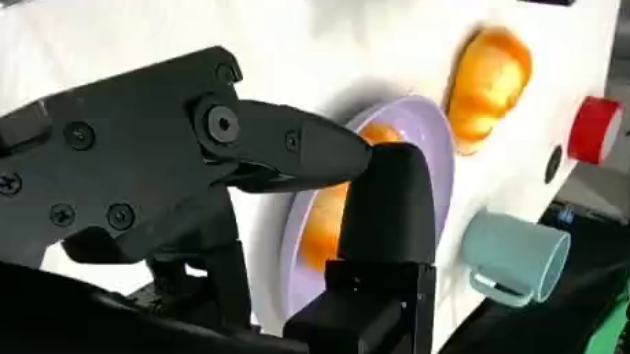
Q: Give your best guess for how wide the mug near x=518, y=257 is.
A: 10.8 cm
Q: Find the depth of the mug near x=518, y=257.
A: 54.5 cm
